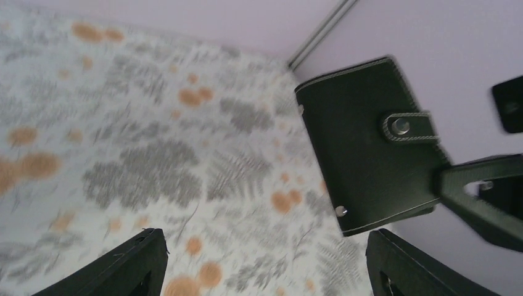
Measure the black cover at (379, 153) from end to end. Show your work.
Real size ≈ 10.4 cm
Edge pixels: (350, 67), (402, 218)
Size in pixels = √((402 − 350)² + (218 − 67)²) = 160 px
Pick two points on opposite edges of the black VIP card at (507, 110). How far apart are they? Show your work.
Real size ≈ 3.9 cm
Edge pixels: (507, 81), (507, 131)
Size in pixels = 131 − 81 = 50 px
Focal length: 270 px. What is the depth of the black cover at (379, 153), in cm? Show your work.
Distance = focal length × real size ÷ size in pixels = 270 × 10.4 ÷ 160 = 17.6 cm
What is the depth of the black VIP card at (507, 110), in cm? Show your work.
Distance = focal length × real size ÷ size in pixels = 270 × 3.9 ÷ 50 = 21.1 cm
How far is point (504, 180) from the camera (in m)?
0.182
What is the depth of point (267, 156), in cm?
49.8
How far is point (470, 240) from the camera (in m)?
0.586
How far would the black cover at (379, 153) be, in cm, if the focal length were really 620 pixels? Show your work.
Distance = focal length × real size ÷ size in pixels = 620 × 10.4 ÷ 160 = 40.3 cm
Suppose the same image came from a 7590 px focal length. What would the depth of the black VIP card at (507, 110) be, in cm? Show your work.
Distance = focal length × real size ÷ size in pixels = 7590 × 3.9 ÷ 50 = 592.0 cm
